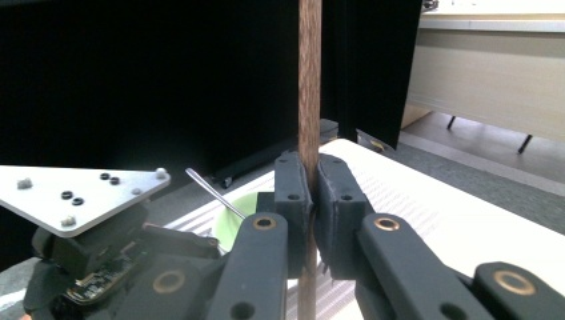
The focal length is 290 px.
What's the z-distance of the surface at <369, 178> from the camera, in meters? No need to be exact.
0.54

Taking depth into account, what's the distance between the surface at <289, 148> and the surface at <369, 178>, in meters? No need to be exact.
1.27

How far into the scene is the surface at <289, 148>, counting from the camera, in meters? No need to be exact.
1.81

